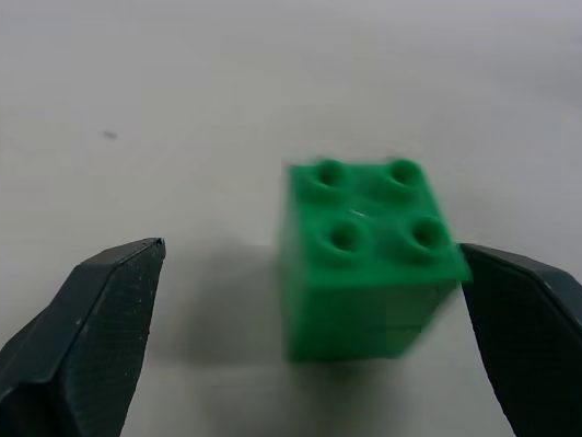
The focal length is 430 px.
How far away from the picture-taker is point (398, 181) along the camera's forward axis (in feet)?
0.320

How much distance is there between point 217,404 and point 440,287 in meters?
0.055

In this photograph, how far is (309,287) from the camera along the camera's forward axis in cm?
8.0

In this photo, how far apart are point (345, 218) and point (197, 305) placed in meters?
0.049

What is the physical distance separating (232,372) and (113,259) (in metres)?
0.042

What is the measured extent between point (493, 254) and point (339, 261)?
0.108 feet

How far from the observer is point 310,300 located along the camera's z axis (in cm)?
8.3

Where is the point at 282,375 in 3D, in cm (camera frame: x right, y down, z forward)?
(-0.2, 3.8, 10.3)

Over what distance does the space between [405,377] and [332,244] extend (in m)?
0.043

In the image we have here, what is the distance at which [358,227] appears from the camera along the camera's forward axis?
0.084m

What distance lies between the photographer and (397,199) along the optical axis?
9.3 centimetres

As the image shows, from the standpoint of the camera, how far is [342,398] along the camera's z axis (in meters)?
0.100

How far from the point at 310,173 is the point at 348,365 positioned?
48 millimetres

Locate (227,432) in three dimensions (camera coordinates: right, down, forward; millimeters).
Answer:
(-14, 47, 92)

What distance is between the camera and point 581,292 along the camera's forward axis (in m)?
0.070

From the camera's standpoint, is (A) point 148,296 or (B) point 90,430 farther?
(A) point 148,296

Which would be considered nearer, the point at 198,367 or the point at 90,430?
the point at 90,430

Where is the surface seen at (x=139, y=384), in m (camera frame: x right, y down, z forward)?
(-0.035, 0.038, 0.097)

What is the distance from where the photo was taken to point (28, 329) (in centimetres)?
6.1

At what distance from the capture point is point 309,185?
0.092 metres
